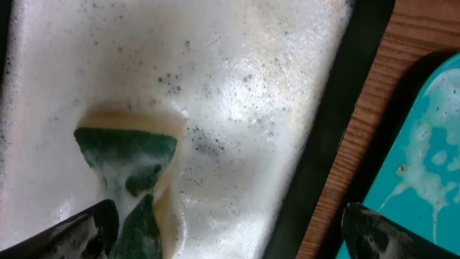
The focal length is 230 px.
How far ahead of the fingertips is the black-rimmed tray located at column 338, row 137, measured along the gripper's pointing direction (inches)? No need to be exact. 2 inches.
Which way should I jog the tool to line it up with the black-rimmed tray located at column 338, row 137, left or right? Right.
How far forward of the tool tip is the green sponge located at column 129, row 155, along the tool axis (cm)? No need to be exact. 3 centimetres.
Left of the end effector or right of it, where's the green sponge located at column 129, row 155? Left.
